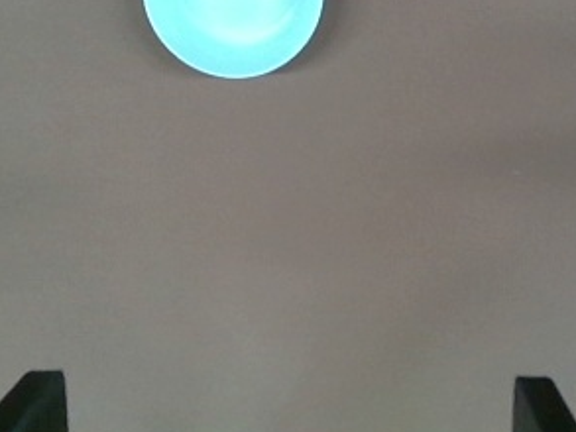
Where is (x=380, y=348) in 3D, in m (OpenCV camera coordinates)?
(0.080, 0.112, 0.668)

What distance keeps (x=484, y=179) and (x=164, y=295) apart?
27.8cm

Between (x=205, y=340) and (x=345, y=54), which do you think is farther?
(x=205, y=340)

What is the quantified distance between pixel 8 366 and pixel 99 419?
0.297ft

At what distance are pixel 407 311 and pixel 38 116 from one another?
1.100 feet

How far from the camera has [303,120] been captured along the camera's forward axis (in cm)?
58.0

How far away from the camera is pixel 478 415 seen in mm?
696

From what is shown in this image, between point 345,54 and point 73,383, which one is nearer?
point 345,54

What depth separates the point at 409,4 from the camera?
1.765 ft

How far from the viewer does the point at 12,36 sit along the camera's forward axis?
559 millimetres

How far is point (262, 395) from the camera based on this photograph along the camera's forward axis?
691mm

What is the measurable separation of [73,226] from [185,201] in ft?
0.304

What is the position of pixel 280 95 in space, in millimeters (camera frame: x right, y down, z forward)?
(-6, -92, 572)

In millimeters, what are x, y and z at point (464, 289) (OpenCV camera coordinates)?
(149, 61, 640)

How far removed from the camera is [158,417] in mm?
704

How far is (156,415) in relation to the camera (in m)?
0.703

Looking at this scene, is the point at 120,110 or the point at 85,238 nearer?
the point at 120,110

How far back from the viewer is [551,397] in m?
0.138

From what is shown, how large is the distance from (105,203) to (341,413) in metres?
0.278

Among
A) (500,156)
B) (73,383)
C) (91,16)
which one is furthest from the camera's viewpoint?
(73,383)

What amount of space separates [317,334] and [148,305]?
14.3 centimetres

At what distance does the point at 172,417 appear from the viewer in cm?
70.4

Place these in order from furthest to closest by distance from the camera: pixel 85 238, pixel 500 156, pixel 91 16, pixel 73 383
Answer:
1. pixel 73 383
2. pixel 85 238
3. pixel 500 156
4. pixel 91 16
